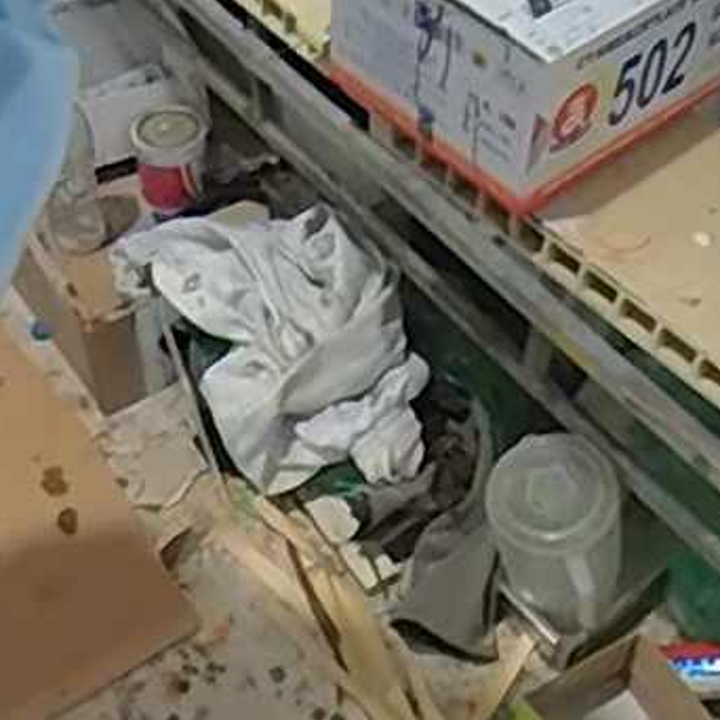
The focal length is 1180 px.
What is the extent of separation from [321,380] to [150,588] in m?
0.286

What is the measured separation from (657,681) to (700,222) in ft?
1.475

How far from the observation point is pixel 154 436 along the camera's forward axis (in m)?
1.375

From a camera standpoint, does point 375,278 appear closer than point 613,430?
No

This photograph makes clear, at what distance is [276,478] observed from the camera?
4.232 feet

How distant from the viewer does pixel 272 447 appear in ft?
4.177

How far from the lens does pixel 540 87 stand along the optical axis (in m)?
0.806

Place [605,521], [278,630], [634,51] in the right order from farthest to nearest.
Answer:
[278,630] > [605,521] > [634,51]

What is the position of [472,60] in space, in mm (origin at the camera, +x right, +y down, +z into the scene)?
(81, -217, 845)

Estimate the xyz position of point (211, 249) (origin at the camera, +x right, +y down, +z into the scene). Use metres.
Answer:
(-0.169, -0.126, 1.351)

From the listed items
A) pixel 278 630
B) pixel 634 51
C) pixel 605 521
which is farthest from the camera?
pixel 278 630

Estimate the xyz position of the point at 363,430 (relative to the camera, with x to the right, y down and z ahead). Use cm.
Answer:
(0.3, 7.3, 122.4)

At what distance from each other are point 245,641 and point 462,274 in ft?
1.456

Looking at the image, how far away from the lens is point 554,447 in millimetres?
1166

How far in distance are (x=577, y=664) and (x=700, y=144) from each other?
0.529m

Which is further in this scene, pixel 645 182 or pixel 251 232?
pixel 251 232

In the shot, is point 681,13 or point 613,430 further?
point 613,430

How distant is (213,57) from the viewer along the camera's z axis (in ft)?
5.177

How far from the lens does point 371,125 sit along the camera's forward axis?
1028 millimetres

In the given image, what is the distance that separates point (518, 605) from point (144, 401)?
1.619 feet

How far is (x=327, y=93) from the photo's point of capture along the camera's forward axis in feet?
3.477

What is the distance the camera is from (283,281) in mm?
1322

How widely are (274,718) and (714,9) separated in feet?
2.541
